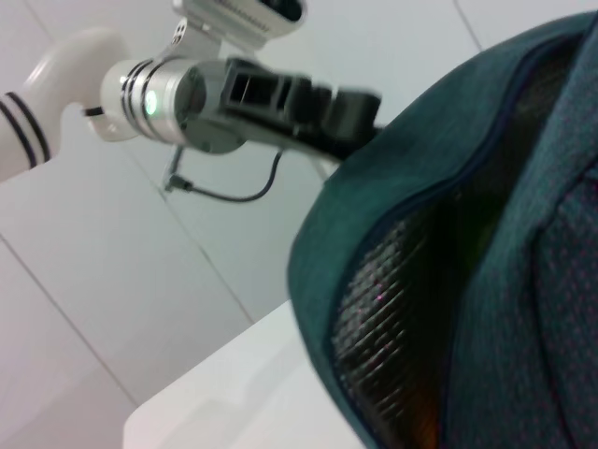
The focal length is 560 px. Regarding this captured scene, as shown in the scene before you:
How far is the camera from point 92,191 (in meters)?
1.412

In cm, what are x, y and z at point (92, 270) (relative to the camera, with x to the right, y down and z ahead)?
(-53.7, 11.0, 144.0)

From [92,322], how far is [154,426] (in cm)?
91.1

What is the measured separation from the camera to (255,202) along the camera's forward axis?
1.478 meters

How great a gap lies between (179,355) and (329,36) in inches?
37.93

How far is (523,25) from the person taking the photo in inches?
22.19

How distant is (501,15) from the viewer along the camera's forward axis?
0.579 m

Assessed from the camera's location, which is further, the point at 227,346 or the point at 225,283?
the point at 225,283

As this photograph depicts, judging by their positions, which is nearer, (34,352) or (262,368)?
(262,368)

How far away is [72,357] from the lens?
4.783ft

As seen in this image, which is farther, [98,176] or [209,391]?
[98,176]

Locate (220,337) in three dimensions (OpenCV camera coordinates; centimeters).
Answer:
(-22.6, 29.5, 151.8)

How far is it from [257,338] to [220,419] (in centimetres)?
14.4

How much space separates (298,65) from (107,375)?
0.944 metres

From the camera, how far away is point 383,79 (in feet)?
2.762

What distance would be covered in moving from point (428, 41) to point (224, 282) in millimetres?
953

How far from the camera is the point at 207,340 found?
1.513m

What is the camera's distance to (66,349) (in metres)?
1.453

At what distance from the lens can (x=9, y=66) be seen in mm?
1339

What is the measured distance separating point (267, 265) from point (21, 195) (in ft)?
2.053

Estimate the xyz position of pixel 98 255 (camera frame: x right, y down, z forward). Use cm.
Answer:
(-52.2, 7.2, 143.7)
